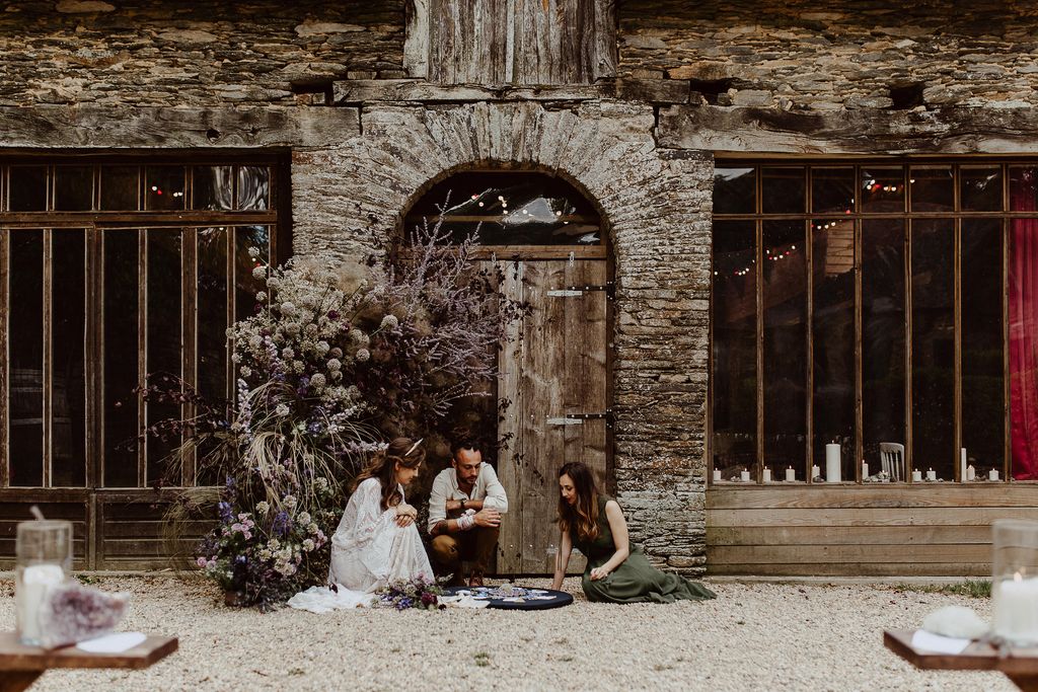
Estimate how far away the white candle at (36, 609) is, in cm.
289.8
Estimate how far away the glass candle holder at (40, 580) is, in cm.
293.4
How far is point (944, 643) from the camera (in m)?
2.973
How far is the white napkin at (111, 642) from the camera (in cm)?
291.6
